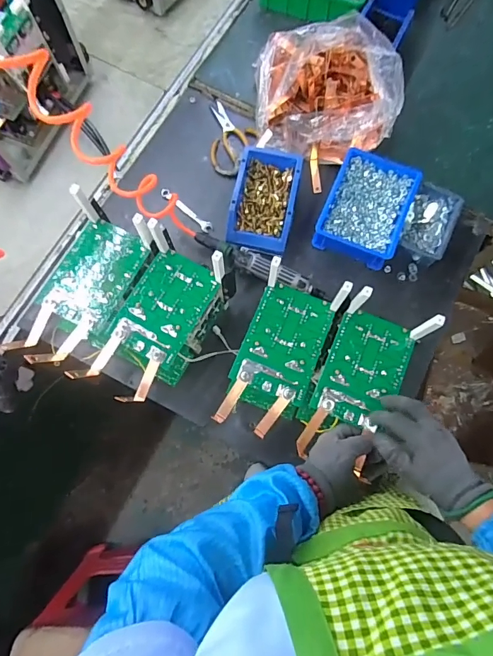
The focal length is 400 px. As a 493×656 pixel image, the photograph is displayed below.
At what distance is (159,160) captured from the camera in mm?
826

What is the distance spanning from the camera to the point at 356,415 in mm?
566

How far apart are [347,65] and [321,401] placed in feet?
2.264

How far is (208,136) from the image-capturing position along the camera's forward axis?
828 millimetres

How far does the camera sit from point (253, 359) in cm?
58.6

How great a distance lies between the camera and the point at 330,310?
601 millimetres

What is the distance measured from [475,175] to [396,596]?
2.709ft

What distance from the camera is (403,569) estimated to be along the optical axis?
254 mm

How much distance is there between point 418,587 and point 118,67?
1.045m

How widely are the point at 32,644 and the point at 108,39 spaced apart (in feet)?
4.235

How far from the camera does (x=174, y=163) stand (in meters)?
0.821

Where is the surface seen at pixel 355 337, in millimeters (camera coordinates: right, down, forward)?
(161, 14, 593)

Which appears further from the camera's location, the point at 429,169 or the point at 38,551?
the point at 38,551

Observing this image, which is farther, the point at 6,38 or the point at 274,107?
the point at 274,107

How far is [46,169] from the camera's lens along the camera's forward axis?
820 mm

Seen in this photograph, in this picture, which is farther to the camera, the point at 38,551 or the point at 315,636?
the point at 38,551

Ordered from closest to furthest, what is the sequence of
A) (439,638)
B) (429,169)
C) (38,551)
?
(439,638) → (429,169) → (38,551)

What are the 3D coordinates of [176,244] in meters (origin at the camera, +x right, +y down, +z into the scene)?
(-0.137, -0.165, 0.787)

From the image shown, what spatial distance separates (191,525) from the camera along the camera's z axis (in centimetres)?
39.9

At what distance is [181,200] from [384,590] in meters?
0.731

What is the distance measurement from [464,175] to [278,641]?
2.848 ft

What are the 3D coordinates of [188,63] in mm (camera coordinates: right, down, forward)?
(-126, -579, 875)

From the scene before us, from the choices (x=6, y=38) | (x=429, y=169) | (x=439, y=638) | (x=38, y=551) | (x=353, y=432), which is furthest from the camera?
(x=38, y=551)
